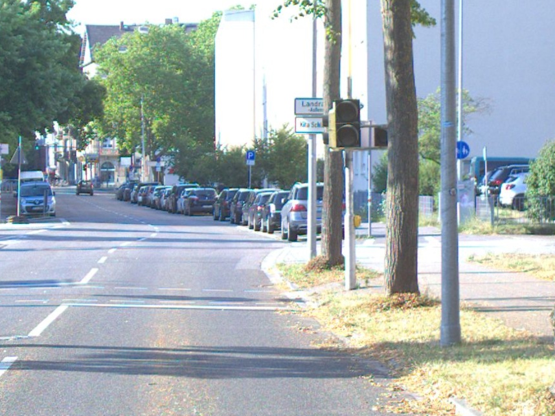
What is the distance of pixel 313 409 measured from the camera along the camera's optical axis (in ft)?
52.3

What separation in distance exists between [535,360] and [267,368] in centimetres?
241

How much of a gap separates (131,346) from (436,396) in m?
5.48

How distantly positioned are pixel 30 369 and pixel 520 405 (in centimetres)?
558

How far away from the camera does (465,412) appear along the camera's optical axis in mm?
15778

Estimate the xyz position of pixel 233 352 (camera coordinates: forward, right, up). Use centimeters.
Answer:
(2144, -43, -138)

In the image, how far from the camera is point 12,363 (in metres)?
19.8

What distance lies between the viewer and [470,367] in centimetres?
1865

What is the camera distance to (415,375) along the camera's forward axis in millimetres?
19114

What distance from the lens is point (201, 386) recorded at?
700 inches

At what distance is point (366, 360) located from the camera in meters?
21.0

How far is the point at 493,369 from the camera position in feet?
60.3

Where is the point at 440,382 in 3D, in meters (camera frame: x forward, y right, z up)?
(17.94, 1.31, -1.40)

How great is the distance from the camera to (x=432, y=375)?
18384mm

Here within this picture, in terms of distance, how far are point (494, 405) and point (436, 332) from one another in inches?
313

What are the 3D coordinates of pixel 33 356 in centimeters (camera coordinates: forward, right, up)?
(2051, -227, -137)
